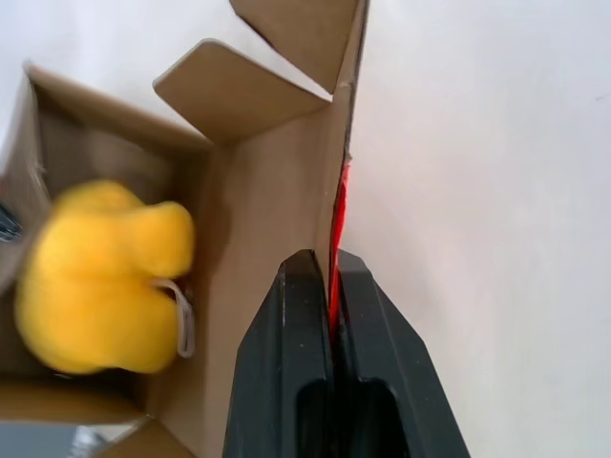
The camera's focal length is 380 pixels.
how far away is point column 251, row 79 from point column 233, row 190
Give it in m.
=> approx. 0.048 metres
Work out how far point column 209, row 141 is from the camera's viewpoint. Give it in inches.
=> approx. 6.9 inches
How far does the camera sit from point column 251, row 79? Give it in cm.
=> approx. 13.0 centimetres
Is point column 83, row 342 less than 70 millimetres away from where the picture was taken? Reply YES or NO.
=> NO
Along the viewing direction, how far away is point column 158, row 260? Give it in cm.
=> approx. 14.8 centimetres
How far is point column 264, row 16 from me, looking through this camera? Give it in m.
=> approx. 0.109 metres
